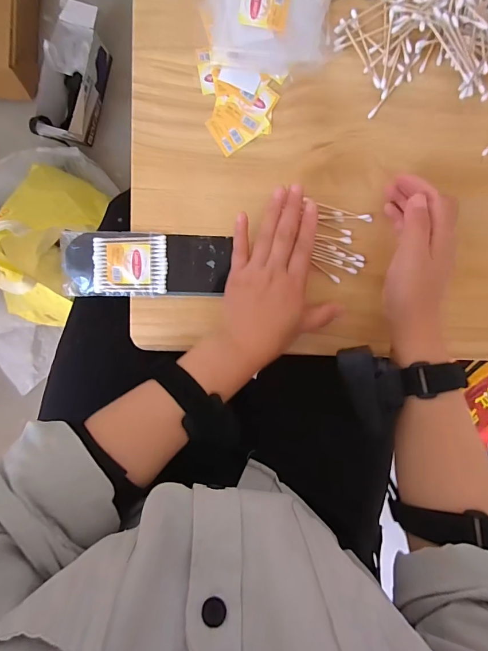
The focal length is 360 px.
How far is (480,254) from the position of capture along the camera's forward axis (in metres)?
0.37

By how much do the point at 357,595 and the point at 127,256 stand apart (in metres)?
0.32

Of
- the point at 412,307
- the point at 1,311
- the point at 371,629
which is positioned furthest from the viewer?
the point at 1,311

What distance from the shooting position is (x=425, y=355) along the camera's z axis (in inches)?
11.48

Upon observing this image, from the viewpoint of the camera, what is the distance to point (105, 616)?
16.2 centimetres

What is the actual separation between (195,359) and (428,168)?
295 mm

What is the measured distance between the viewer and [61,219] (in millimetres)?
620

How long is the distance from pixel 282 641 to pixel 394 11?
467mm

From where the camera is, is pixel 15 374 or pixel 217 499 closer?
pixel 217 499

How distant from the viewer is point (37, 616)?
0.15 meters

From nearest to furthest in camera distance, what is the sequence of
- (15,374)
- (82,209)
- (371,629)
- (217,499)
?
(371,629) < (217,499) < (82,209) < (15,374)

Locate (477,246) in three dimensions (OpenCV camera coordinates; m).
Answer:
(0.243, -0.083, 0.367)

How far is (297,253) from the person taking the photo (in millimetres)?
325

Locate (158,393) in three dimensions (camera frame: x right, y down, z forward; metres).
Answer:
(-0.067, 0.052, 0.291)

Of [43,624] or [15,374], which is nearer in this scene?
[43,624]

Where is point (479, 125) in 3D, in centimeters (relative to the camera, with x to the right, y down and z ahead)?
(23.3, -19.8, 33.8)

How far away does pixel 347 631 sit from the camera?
7.00 inches

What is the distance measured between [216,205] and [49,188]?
493mm

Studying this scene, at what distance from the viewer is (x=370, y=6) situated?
0.32 metres

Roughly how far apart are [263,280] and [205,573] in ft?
0.70

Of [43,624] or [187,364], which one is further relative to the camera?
[187,364]

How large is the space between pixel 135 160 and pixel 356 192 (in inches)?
8.77

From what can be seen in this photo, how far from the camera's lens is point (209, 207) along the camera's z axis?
0.36 metres
